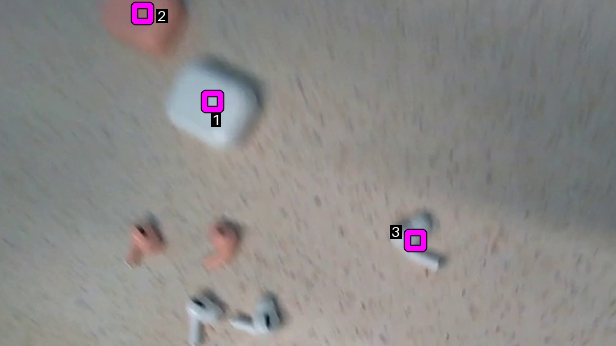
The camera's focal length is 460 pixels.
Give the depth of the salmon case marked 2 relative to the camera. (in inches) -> In this image, the depth of the salmon case marked 2 is roughly 11.6 inches.
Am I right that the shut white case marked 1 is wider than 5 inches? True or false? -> False.
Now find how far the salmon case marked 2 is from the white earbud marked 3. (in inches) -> The real-world distance between the white earbud marked 3 and the salmon case marked 2 is approximately 9.2 inches.
